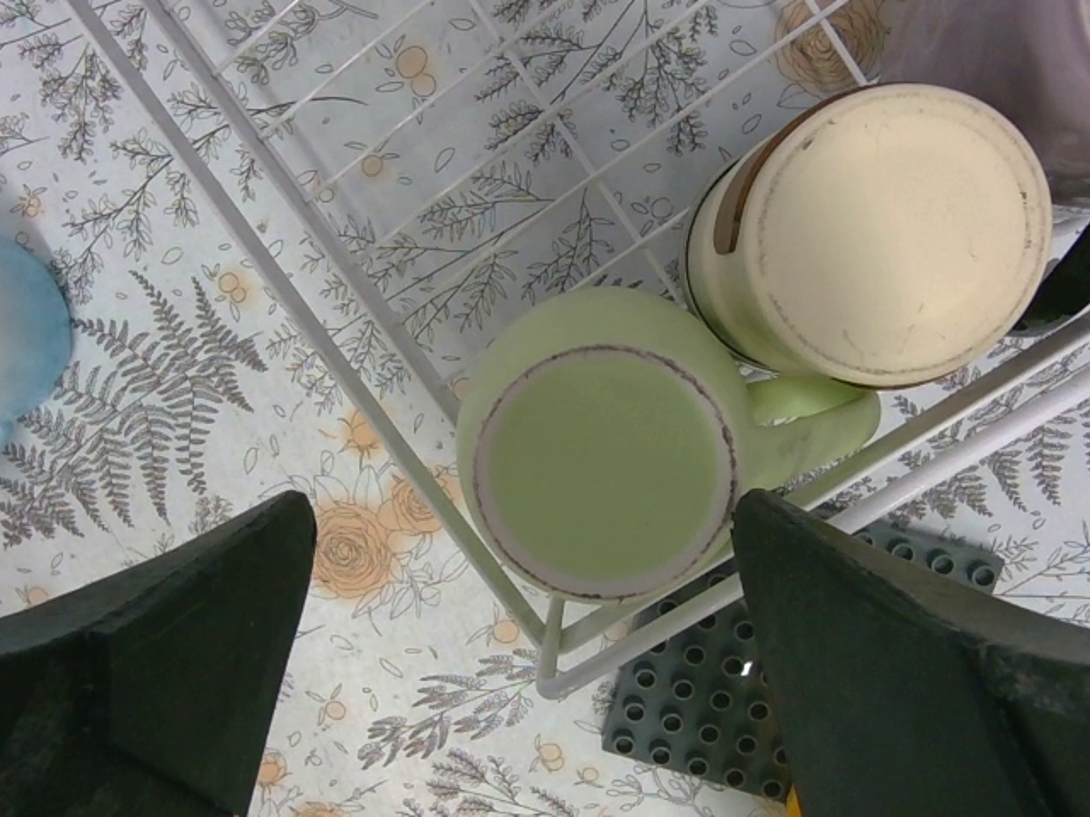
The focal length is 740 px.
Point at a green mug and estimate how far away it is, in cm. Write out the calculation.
Pixel: (622, 434)
Opposite edges: (584, 599), (706, 328)
Span in the image = sqrt((706 - 584)^2 + (599 - 328)^2) = 297 px
Physical span ≈ 6.6 cm
Depth = focal length * physical span / span in the image = 740 * 6.6 / 297 = 16.4 cm
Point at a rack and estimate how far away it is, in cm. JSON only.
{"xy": [310, 194], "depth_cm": 29.8}
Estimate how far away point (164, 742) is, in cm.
8.9
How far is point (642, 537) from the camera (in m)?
0.154
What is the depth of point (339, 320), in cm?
30.6
